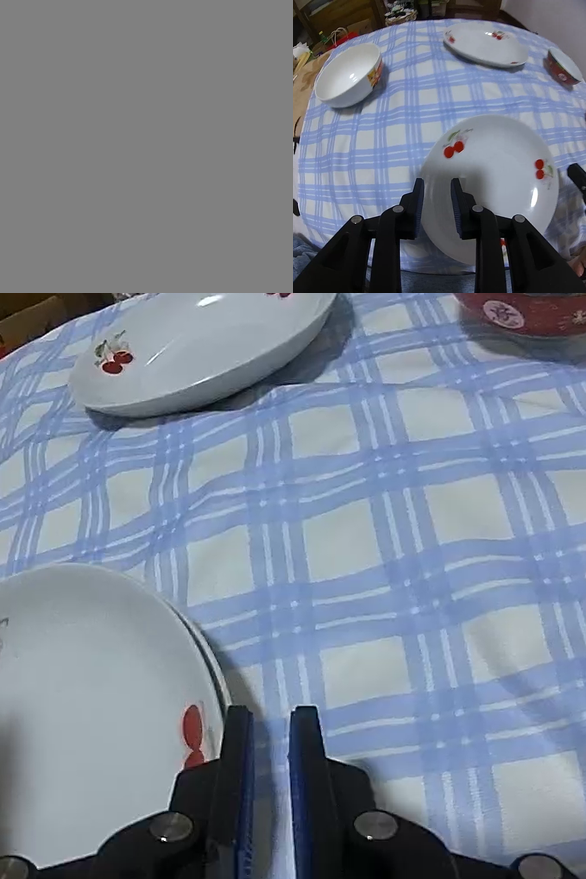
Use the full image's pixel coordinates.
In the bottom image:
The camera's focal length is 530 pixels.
Input: What's the depth of the spot at pixel (10,634) in this frame? (Unit: inches) Roughly is fine. Return JSON.
Output: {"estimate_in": 8}
Input: What's nearer the camera in this picture, the spot at pixel (198,731) or the blue checked cloth at (444,549)? Return JSON.
Output: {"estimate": "spot at pixel (198,731)"}
Input: Estimate the distance from the camera to the spot at pixel (434,597). (Unit: inches) Roughly is fine. Return JSON.
Output: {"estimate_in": 7}
Input: Does the spot at pixel (256,718) appear closer to the camera than the spot at pixel (490,308) in this picture? Return JSON.
Output: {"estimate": true}
Input: Need depth of the spot at pixel (487,579) from the camera. (Unit: inches) Roughly is fine. Return JSON.
Output: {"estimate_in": 7}
Input: Tell me the distance from the viewpoint to the spot at pixel (350,858). (Unit: inches) Roughly is fine. Return JSON.
Output: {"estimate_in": 3}
